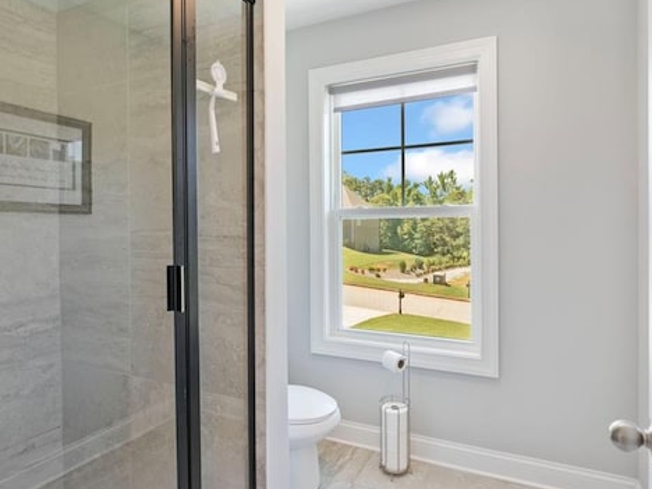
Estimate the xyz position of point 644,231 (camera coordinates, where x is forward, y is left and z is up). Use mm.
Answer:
(1703, -1284, 50)

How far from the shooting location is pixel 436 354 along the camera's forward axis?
2.29 m

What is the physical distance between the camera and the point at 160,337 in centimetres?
162

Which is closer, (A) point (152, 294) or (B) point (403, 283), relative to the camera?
(A) point (152, 294)

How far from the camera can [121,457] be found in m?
1.79

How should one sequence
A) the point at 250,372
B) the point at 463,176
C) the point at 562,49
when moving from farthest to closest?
the point at 463,176, the point at 562,49, the point at 250,372

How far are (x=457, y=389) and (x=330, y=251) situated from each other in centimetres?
102

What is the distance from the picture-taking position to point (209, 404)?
1577 mm

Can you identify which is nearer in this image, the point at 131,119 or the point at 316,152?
the point at 131,119

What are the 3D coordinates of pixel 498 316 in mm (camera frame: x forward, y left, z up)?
(2122, -842, -353)

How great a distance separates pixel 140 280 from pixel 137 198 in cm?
30

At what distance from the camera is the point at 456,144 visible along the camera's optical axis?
7.57 ft

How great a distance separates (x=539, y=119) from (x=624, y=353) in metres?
1.11

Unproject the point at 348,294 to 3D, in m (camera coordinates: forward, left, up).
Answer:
(2.65, -0.14, -0.30)

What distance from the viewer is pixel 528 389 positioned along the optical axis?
2071mm

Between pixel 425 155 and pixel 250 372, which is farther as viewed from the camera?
pixel 425 155

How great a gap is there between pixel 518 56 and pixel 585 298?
1173 millimetres

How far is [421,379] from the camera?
2.34 meters

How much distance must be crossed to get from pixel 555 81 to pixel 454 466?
6.32 feet

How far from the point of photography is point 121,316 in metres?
1.78

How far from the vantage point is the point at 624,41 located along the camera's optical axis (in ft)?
5.94

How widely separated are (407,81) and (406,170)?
48 cm

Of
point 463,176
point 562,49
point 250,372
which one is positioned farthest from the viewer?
point 463,176
